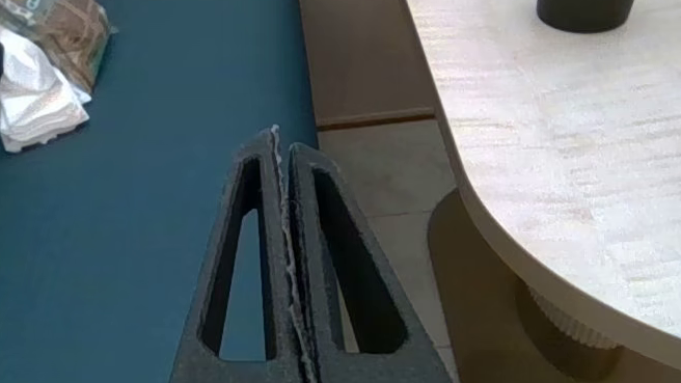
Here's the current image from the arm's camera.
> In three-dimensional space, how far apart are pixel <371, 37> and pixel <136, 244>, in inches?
Approximately 37 inches.
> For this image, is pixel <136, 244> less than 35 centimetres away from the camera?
No.
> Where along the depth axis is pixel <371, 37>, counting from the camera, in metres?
Approximately 1.57 metres.
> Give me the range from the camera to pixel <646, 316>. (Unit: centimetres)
Approximately 32 centimetres.
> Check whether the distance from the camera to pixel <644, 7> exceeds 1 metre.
No.
